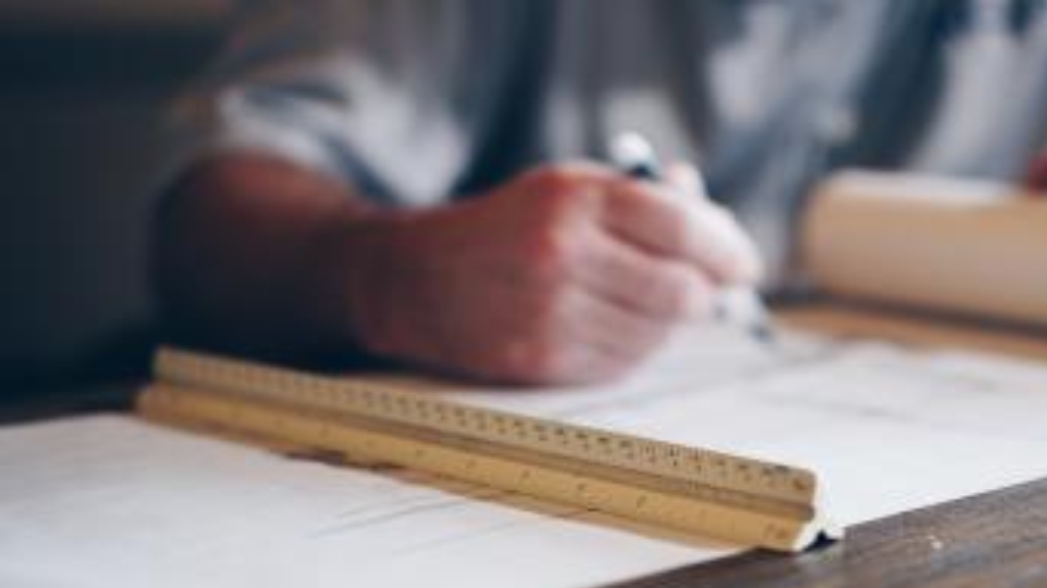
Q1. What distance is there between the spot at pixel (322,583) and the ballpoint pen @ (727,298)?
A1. 36.3 centimeters

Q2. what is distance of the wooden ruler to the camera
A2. 78.5 centimeters

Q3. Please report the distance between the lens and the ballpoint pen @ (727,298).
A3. 102.3 centimeters

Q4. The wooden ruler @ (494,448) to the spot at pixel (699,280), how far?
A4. 14.8 centimeters

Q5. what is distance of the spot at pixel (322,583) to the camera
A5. 69.0 centimeters

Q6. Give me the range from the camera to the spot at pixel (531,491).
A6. 76.3 centimeters

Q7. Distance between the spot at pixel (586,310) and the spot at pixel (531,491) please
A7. 15.8 centimeters

